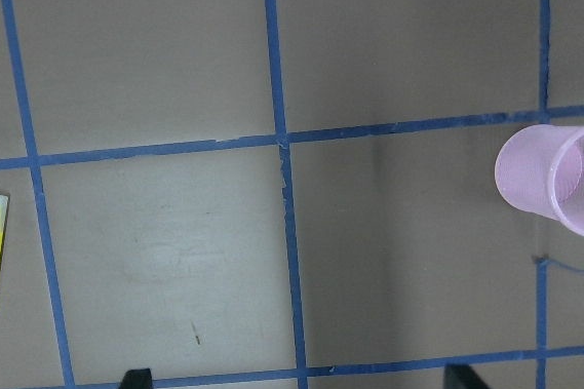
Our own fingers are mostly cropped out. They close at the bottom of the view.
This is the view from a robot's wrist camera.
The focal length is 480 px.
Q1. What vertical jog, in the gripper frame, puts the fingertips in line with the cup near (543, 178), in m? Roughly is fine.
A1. You'd move 0.06 m up.

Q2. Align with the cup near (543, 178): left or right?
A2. Hmm, right.

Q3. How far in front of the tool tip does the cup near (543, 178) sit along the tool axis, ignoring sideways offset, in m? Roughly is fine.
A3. I'd say 0.21 m.

